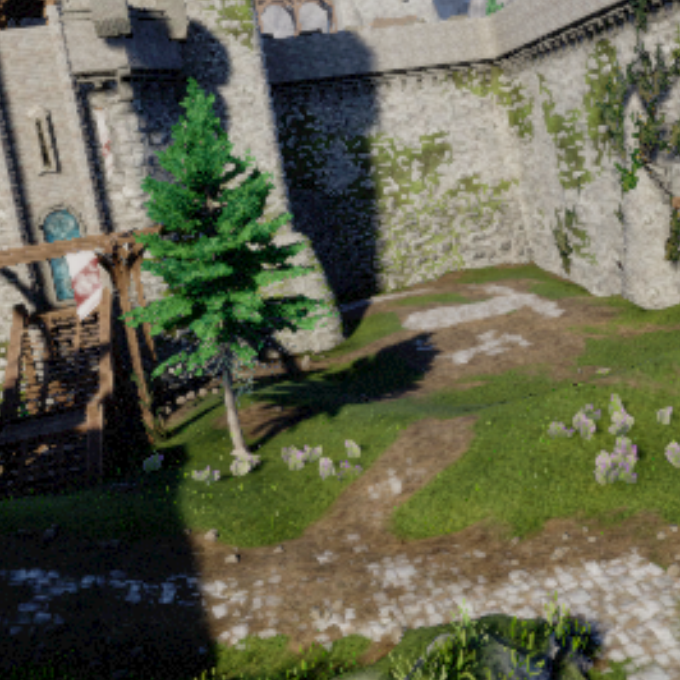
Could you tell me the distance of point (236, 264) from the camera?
25.7 m

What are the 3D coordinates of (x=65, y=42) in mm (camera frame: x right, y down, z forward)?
(-10946, -12244, 34082)

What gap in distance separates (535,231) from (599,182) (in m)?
9.91

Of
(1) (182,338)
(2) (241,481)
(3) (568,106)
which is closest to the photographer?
(2) (241,481)

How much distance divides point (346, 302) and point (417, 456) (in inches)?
995

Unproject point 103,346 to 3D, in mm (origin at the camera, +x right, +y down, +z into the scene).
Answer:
(-8194, 4, 31329)

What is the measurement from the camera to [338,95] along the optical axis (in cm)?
4783

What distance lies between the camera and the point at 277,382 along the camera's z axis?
34557 millimetres

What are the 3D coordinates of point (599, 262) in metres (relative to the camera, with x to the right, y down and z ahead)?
(13.89, -4.18, 41.85)

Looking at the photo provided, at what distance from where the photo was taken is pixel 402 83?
1901 inches

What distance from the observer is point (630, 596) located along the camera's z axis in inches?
619

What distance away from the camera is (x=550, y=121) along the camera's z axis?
4380 cm

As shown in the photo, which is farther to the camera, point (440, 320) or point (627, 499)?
point (440, 320)

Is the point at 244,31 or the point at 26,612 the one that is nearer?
the point at 26,612

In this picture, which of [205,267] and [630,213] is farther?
[630,213]

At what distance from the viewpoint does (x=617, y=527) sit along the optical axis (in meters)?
18.3

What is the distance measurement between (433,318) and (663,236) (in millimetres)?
11951

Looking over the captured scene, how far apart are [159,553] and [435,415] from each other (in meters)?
9.55

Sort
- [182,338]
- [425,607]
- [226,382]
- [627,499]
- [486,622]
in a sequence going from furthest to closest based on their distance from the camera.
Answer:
[182,338] > [226,382] > [627,499] > [425,607] > [486,622]

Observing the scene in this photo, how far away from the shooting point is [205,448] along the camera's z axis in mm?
27063

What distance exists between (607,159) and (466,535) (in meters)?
25.3

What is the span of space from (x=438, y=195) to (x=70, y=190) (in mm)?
22559

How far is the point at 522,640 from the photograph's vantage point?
13786 millimetres
